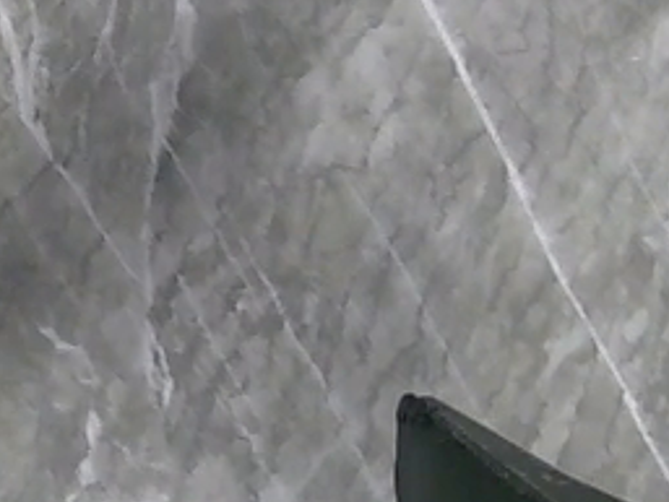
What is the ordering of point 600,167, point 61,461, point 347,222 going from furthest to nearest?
point 600,167, point 347,222, point 61,461

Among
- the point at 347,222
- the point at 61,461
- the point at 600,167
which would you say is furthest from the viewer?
the point at 600,167

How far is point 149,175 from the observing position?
25.3 cm

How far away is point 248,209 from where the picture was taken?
26.2 centimetres

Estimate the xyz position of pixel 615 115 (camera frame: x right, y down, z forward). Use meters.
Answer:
(0.075, -0.037, 0.300)

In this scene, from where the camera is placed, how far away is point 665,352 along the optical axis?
0.306 m

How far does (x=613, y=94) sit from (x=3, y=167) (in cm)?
16.7

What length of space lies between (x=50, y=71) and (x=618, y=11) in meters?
0.157

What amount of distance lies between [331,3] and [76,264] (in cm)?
9.4

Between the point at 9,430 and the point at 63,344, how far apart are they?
0.025 metres

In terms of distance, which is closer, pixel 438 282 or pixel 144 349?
pixel 144 349

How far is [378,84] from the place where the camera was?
275 mm

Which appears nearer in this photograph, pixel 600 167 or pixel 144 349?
pixel 144 349

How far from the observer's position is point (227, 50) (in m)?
0.260

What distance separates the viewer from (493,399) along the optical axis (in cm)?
28.7

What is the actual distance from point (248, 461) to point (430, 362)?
56 millimetres

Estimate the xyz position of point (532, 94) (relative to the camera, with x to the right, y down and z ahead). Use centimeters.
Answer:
(5.2, -4.2, 29.1)

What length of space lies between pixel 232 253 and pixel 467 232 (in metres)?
0.065

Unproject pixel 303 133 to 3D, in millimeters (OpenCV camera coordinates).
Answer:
(-9, -30, 267)

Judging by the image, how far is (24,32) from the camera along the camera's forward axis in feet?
0.792

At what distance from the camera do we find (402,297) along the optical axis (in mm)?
277

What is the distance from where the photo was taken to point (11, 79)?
9.46 inches
